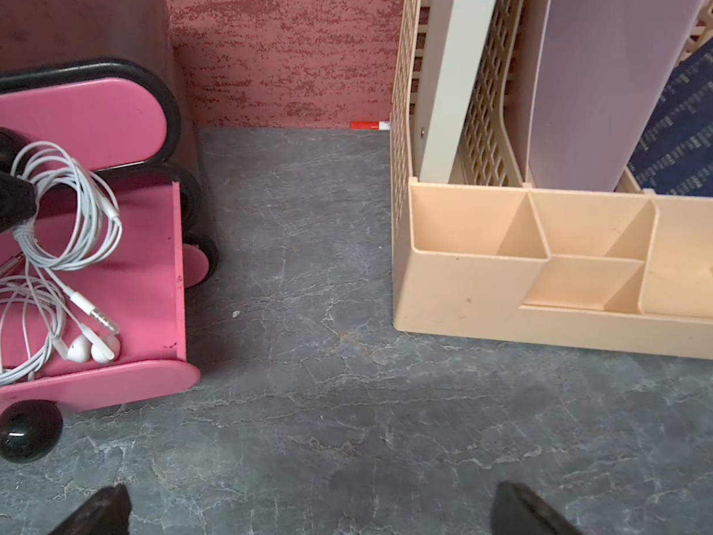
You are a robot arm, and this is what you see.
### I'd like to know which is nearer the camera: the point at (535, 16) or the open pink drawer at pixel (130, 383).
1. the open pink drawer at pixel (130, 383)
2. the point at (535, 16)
1

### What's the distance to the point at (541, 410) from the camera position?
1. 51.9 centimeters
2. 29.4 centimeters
2

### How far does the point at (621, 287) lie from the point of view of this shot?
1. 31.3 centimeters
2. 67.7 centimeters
1

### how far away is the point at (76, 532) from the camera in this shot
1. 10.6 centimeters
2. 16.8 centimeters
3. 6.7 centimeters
3

